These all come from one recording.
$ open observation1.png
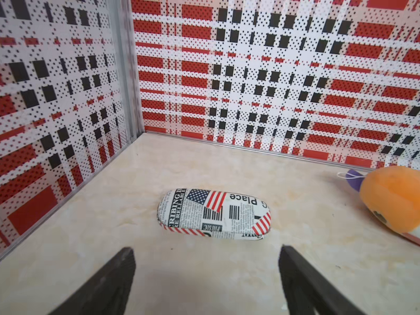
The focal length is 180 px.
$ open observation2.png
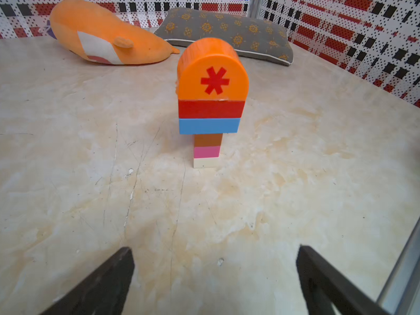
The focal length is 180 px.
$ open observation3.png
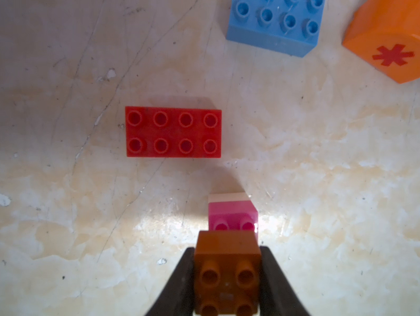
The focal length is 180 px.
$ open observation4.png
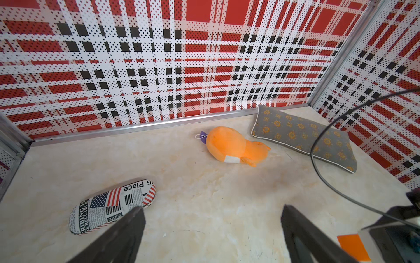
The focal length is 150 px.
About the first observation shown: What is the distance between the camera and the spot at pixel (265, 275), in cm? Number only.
21.9

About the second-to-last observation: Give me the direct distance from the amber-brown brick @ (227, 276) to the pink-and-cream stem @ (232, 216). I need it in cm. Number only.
3.4

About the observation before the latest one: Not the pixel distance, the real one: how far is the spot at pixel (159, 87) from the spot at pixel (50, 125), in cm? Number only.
8.2

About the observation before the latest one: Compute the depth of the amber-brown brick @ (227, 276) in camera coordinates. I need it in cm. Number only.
7.8

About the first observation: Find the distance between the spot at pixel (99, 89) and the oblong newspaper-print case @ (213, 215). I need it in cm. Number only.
35.7

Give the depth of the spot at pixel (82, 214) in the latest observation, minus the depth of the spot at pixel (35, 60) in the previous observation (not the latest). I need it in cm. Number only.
15.9

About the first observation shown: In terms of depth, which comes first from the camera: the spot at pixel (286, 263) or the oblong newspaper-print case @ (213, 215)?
spot at pixel (286, 263)

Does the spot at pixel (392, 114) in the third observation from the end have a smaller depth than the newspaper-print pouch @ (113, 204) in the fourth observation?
No

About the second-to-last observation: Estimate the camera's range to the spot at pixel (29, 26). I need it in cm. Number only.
13.3

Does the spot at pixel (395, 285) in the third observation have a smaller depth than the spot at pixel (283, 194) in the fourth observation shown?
Yes

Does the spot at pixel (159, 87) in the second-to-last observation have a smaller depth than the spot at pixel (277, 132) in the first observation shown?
Yes

